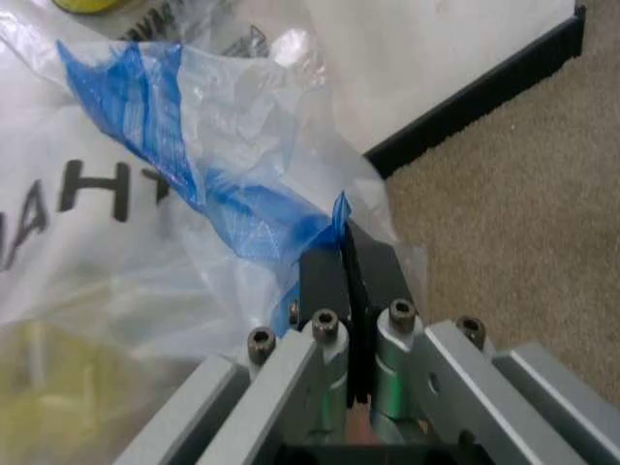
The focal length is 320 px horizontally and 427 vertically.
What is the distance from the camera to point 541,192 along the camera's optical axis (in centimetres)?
38.2

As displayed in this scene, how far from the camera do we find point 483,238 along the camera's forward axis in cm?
38.6

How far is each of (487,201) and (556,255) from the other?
0.094 m

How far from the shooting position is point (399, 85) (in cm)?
44.2

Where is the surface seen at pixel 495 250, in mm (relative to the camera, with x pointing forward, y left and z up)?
(371, -226, -15)

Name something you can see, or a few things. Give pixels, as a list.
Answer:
- blue strip (242, 218)

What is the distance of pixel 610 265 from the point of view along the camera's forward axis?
0.311 m

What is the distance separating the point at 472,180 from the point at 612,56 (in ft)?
0.763

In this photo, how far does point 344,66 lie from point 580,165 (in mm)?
304

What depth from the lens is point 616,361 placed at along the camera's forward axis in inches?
10.71

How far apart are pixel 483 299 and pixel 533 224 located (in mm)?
96

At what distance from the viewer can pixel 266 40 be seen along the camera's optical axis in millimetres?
336

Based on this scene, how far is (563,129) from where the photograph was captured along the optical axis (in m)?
0.412

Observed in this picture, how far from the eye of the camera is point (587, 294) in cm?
30.6

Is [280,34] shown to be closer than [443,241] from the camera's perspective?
Yes

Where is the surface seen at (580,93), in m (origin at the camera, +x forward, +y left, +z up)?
(0.427, -0.378, 0.144)

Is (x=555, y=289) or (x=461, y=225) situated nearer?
(x=555, y=289)

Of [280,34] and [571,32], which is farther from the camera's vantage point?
[571,32]
